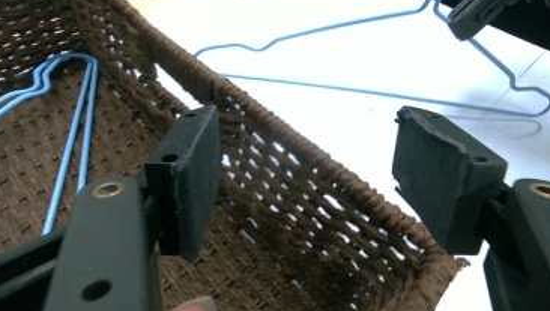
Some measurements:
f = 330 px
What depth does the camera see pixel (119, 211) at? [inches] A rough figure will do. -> Approximately 3 inches
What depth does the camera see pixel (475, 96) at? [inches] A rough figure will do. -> Approximately 15 inches
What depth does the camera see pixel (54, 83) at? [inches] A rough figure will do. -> Approximately 13 inches
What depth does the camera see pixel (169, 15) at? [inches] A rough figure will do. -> Approximately 18 inches
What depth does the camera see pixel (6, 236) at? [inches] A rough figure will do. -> Approximately 9 inches
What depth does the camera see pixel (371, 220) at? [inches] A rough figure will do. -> Approximately 6 inches
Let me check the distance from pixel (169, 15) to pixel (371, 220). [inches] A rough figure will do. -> Approximately 16 inches
